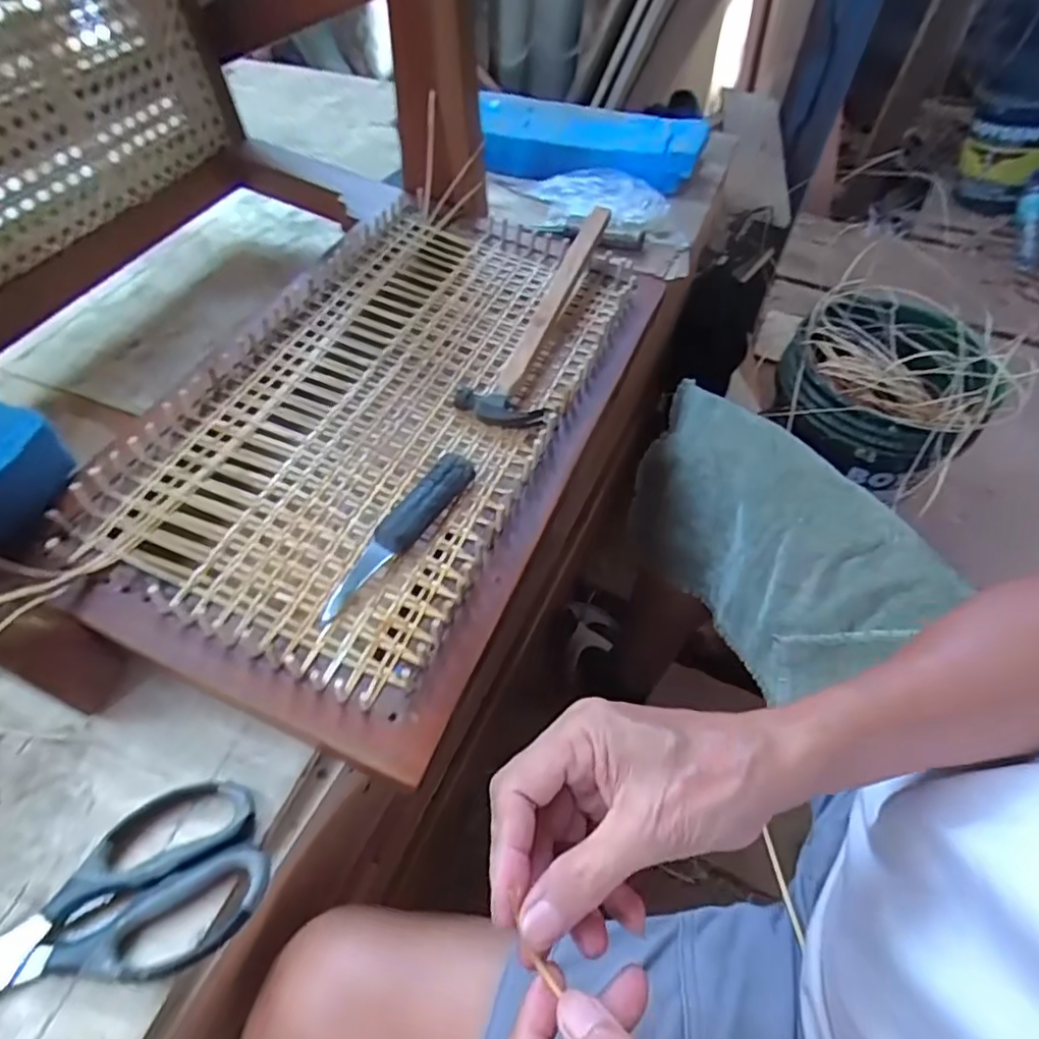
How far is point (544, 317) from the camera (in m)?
0.50
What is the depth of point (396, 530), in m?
0.40
